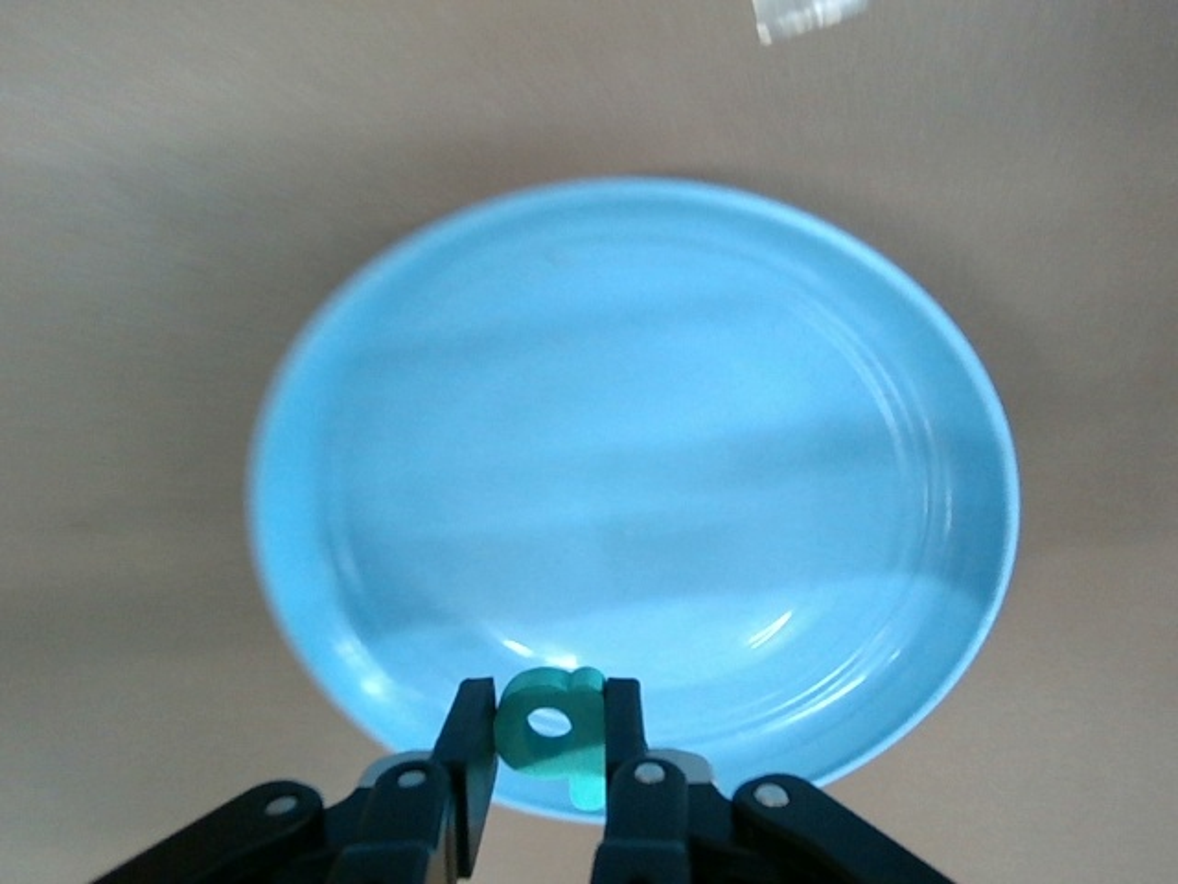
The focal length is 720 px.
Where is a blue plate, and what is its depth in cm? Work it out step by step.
Location: (626, 422)
Opposite edges: (255, 431), (1019, 524)
Size in the image = √((1019 - 255)² + (524 - 431)²) = 770 px
Real size ≈ 18.6 cm
Depth = focal length · real size / size in the image = 720 · 18.6 / 770 = 17.4 cm
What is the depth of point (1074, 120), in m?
0.156
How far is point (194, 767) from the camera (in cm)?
26.7
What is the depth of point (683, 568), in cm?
20.8
